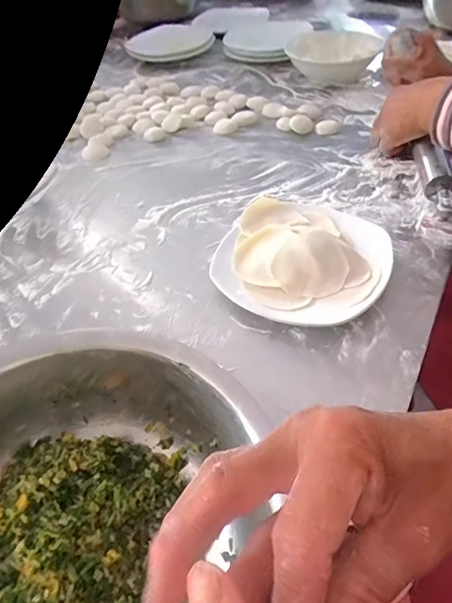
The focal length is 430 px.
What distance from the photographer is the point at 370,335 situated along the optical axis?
1.357 feet

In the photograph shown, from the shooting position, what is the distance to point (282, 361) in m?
0.41

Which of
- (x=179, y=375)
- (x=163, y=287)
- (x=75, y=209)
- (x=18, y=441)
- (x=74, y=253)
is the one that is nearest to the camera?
(x=179, y=375)

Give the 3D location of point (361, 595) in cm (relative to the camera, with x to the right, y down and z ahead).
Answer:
(4.5, 9.7, 14.1)

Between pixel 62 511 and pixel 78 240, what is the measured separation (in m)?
0.35

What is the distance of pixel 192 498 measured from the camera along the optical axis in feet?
0.51

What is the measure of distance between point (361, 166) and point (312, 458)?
0.55 metres

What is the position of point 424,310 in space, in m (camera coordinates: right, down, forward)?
(0.198, 0.009, 0.431)

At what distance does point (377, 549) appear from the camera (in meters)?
0.15

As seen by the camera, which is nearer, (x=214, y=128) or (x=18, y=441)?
(x=18, y=441)

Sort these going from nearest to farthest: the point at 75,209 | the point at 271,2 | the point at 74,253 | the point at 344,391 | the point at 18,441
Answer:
1. the point at 18,441
2. the point at 344,391
3. the point at 74,253
4. the point at 75,209
5. the point at 271,2

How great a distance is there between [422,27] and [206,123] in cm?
71.0

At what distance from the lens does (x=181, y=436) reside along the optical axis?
0.34 metres

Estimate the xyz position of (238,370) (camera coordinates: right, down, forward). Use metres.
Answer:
(0.011, 0.065, 0.402)

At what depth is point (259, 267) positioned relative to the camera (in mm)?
458

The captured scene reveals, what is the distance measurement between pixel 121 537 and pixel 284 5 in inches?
62.84

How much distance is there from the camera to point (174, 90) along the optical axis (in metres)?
0.84

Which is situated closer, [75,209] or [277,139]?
[75,209]

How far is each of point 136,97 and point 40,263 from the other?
0.46 metres

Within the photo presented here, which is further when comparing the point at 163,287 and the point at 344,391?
the point at 163,287

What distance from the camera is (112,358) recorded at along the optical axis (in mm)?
325

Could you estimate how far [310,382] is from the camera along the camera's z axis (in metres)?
0.39

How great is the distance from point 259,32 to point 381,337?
95.7 centimetres
